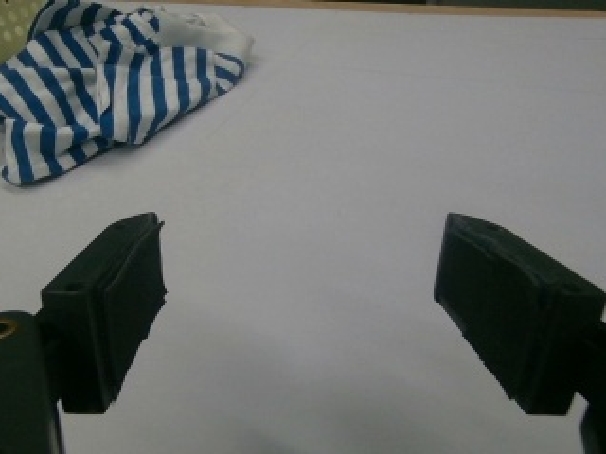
What is the depth value of the spot at pixel x=559, y=244?
About 201 mm.
Measure the straight-line distance from the spot at pixel x=78, y=407 to the cloth at x=103, y=86.
About 272 mm.
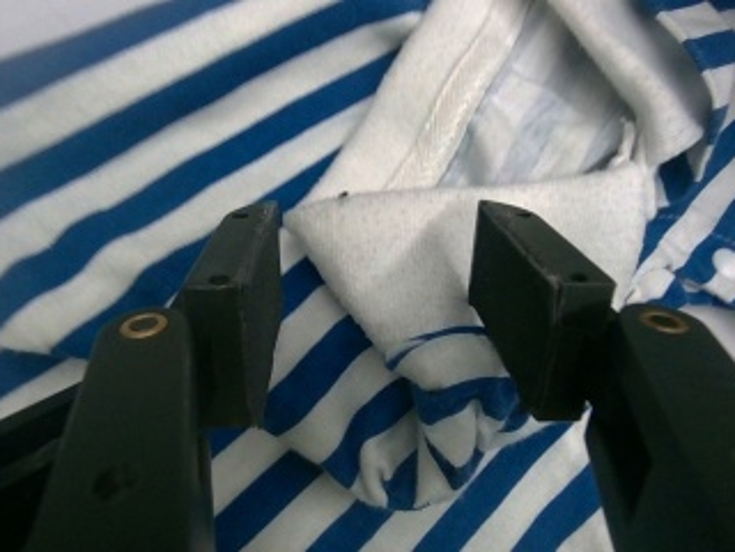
What is the depth value of the white collar point at x=405, y=247?
About 105 mm.
Measure the straight-line distance from the spot at pixel x=437, y=277 to the white collar point at x=405, y=247.
About 9 mm.
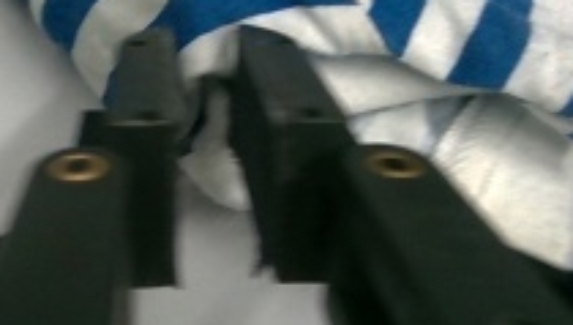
What is the depth value of the spot at pixel x=309, y=222?
About 80 mm.
Measure the straight-line distance from the spot at pixel x=206, y=146 to the spot at pixel x=17, y=66.
About 47 mm.
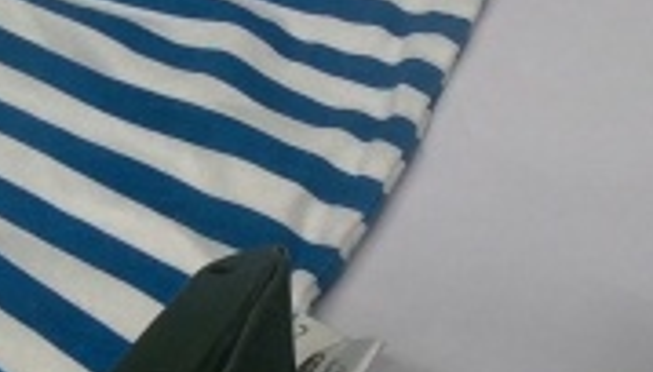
What is the depth value of the striped baby suit at x=49, y=82?
About 220 mm.
Measure the straight-line distance from the striped baby suit at x=49, y=82 to the spot at pixel x=162, y=129.
About 42 mm.
